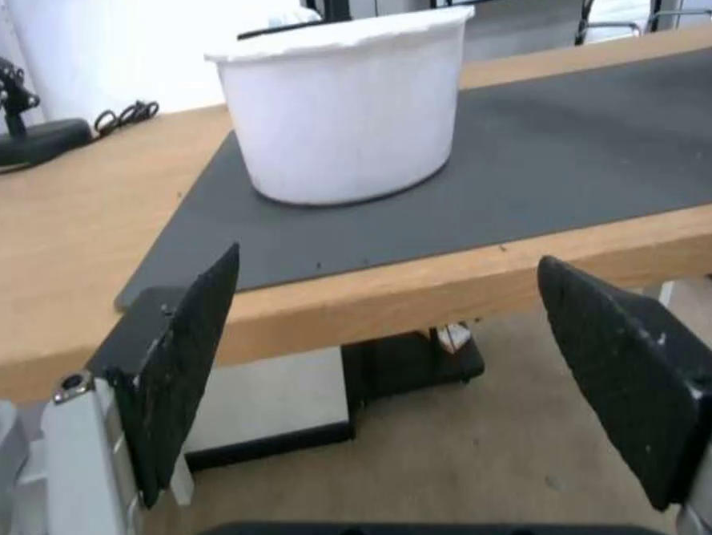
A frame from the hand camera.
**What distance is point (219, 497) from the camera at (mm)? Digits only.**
1069

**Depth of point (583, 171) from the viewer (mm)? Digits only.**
299

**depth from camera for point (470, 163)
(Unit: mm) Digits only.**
342

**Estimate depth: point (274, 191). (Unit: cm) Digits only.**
31.3

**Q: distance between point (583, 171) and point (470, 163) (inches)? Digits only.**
3.4

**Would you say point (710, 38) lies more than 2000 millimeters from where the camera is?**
no

